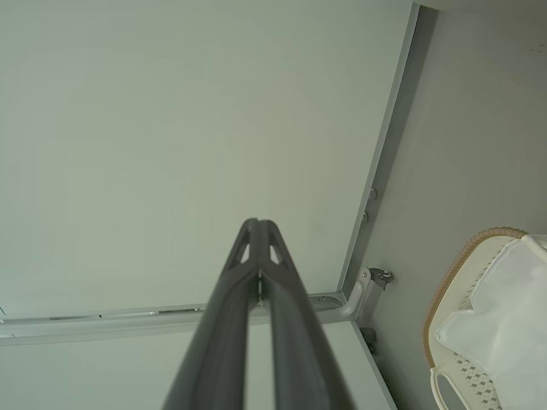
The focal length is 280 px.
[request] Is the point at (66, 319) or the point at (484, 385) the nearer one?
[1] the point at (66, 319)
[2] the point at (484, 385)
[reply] 2
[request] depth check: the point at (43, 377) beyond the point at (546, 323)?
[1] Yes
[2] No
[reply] 1
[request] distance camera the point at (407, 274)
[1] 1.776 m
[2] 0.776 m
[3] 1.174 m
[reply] 2
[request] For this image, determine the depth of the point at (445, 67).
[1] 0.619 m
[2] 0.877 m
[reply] 1
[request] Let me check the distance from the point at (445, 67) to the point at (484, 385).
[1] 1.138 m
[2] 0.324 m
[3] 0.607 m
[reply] 3
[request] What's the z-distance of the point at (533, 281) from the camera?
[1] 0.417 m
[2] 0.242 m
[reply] 1
